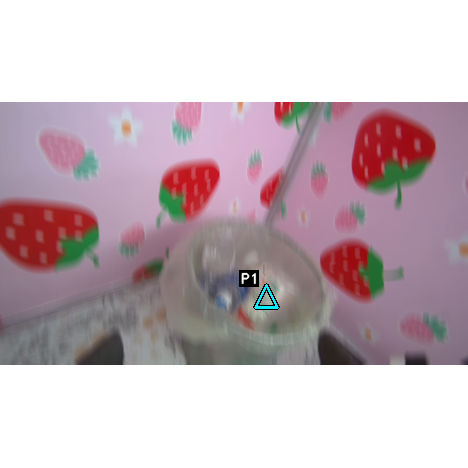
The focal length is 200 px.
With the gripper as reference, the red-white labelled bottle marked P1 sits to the right.
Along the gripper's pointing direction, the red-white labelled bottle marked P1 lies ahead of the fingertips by 0.190 m.
